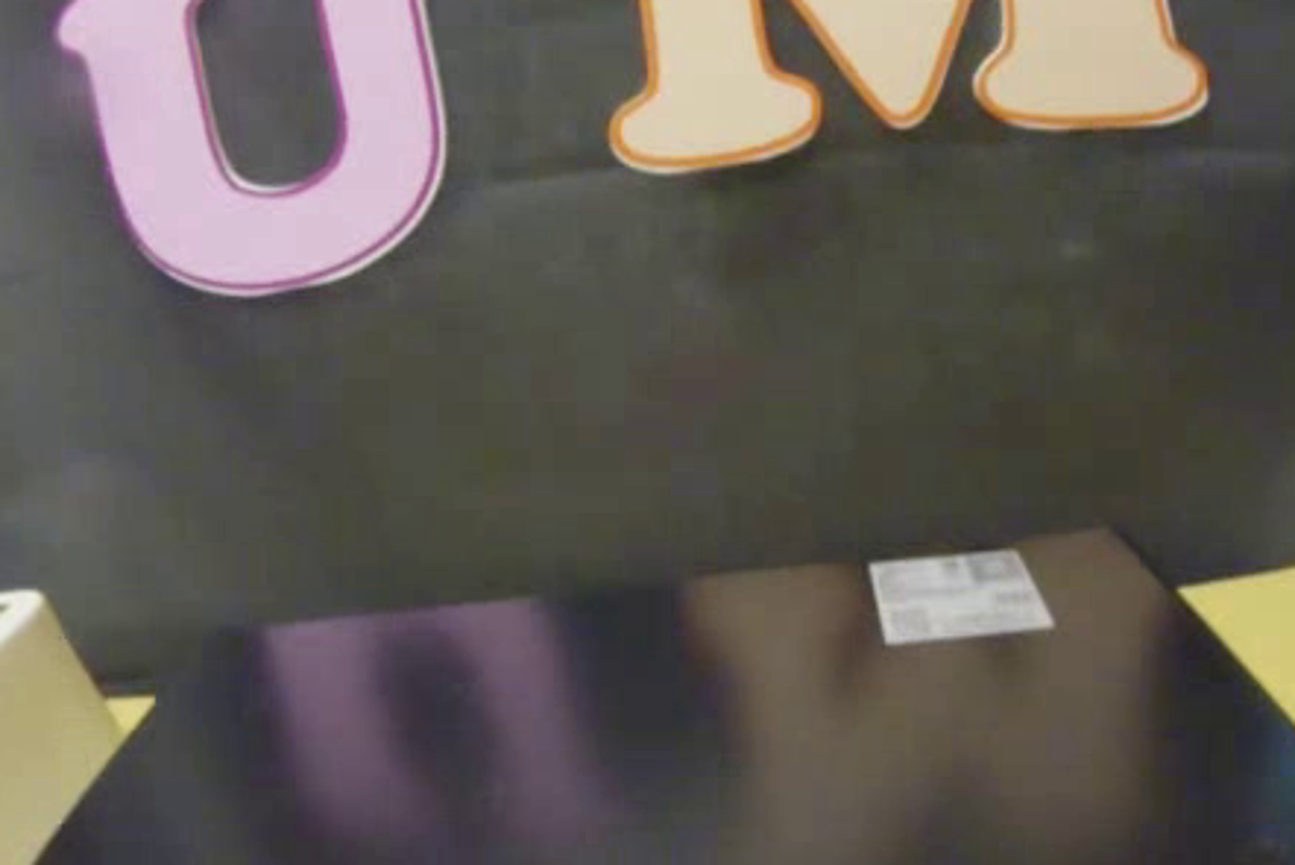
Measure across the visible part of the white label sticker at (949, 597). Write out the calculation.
Physical size: about 4.7 cm
Edge pixels: (874, 605), (1037, 589)
Apparent size = sqrt((1037 - 874)^2 + (605 - 589)^2) = 164 px
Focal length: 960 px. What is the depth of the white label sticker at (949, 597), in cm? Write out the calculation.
Depth = focal length * physical size / apparent size = 960 * 4.7 / 164 = 27.5 cm
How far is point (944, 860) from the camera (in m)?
0.176
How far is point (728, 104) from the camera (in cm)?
46.9
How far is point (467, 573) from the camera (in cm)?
62.3
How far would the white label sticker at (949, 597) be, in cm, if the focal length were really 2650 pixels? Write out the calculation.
Depth = focal length * physical size / apparent size = 2650 * 4.7 / 164 = 75.9 cm
